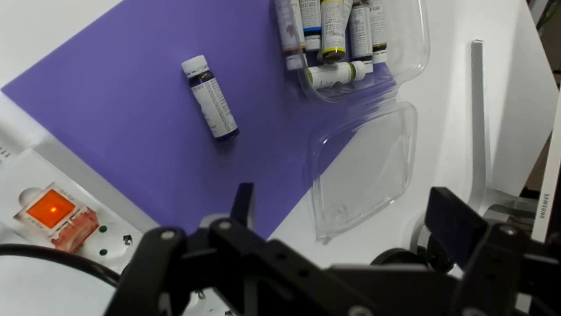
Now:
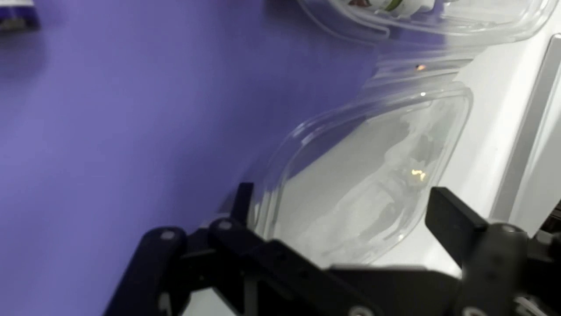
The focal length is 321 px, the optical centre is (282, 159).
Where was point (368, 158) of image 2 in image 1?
[365, 149]
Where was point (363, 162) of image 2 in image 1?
[362, 151]
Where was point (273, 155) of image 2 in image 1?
[315, 157]
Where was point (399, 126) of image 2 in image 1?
[378, 127]
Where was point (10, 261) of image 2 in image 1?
hidden
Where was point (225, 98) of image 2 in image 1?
[290, 138]
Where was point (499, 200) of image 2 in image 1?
[474, 155]
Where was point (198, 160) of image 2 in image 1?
[285, 167]
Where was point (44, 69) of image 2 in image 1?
[233, 145]
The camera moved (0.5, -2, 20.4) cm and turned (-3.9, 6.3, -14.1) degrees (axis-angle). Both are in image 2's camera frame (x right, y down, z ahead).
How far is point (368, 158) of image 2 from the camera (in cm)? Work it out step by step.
In image 1: (365, 149)
Lens distortion: small
Without the rotation = (365, 149) rotated by (3.9, -6.3, 14.1) degrees = (331, 144)
Disparity in x = 331 - 368 = -37 px
Pixels from centre = 331 - 282 = 49 px
Depth = (focal length × move right - pixels from centre × move ahead) / disparity = (321 × 0.5 - 49 × 20.4) / (-37) = (160.5 - 999.6) / (-37) = -839.1 / (-37) = 22.7 cm
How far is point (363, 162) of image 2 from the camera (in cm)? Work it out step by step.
In image 1: (362, 151)
Lens distortion: small
Without the rotation = (362, 151) rotated by (3.9, -6.3, 14.1) degrees = (328, 145)
Disparity in x = 328 - 363 = -35 px
Pixels from centre = 328 - 282 = 46 px
Depth = (focal length × move right - pixels from centre × move ahead) / disparity = (321 × 0.5 - 46 × 20.4) / (-35) = (160.5 - 938.4) / (-35) = -777.9 / (-35) = 22.2 cm
